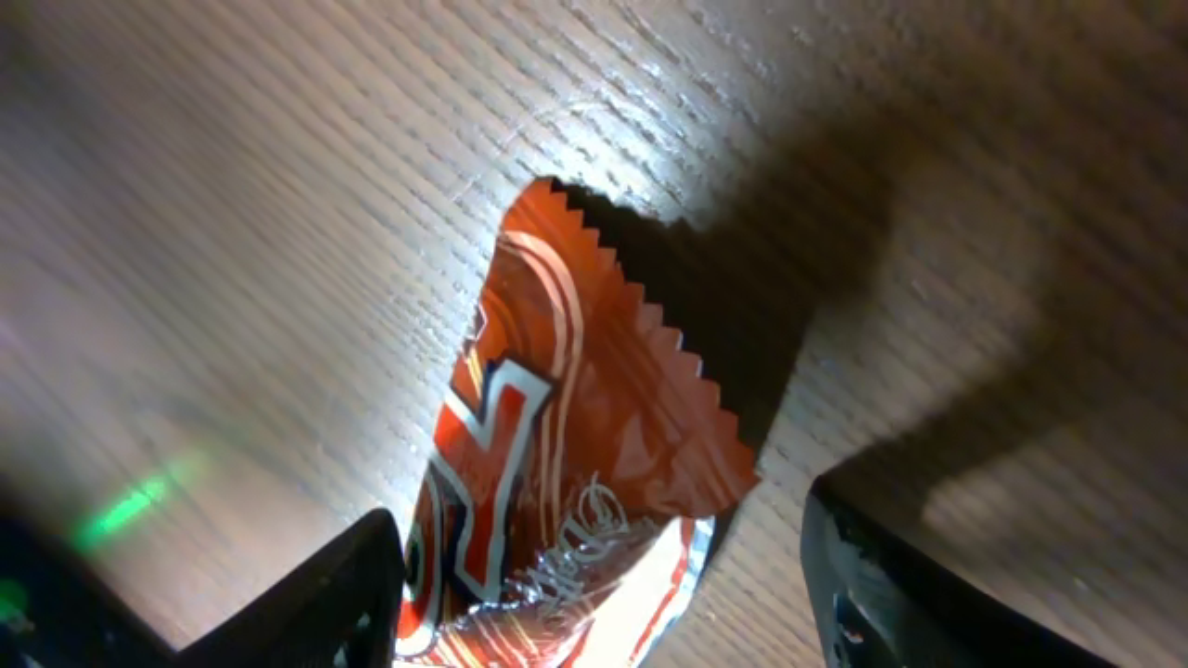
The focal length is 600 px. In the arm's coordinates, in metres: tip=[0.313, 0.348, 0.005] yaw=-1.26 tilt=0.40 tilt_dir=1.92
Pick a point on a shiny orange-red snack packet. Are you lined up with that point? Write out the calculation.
Shiny orange-red snack packet: pixel (591, 455)
Where the gripper would land: (587, 552)
Offset right in the picture ≈ 0.005 m
Offset up in the picture ≈ 0.028 m
Picture right, in the arm's axes = (cos(yaw), sin(yaw)) = (cos(-1.26), sin(-1.26)) = (0.306, -0.952)
Picture up, in the arm's axes = (-sin(yaw), cos(yaw)) = (0.952, 0.306)
Move = offset right × picture right + offset up × picture up = 0.005 × (0.306, -0.952) + 0.028 × (0.952, 0.306) = (0.028, 0.004) m
Goal = tip + move = (0.313, 0.348) + (0.028, 0.004) = (0.341, 0.352) m
Length of the move = √(0.028² + 0.004²) = 0.028 m
Lined up (within 0.02 m)? 0.028 ≥ 0.02, so no
